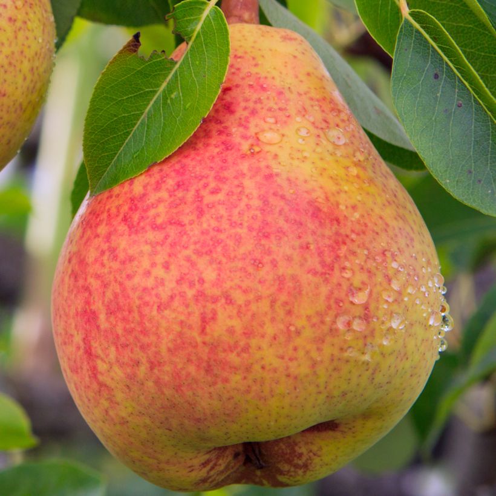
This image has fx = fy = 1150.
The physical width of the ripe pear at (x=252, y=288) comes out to 7.9 cm.
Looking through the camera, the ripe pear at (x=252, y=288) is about 22.5 cm away.
